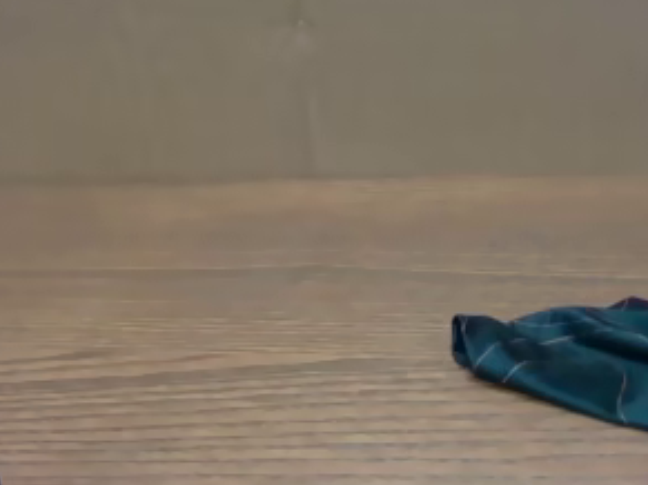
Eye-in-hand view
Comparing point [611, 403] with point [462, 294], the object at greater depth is point [462, 294].
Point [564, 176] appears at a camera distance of 61 cm.
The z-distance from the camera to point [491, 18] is 56 cm.
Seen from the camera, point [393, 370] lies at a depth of 40 cm.
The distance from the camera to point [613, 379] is 37 cm.
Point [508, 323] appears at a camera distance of 41 cm.
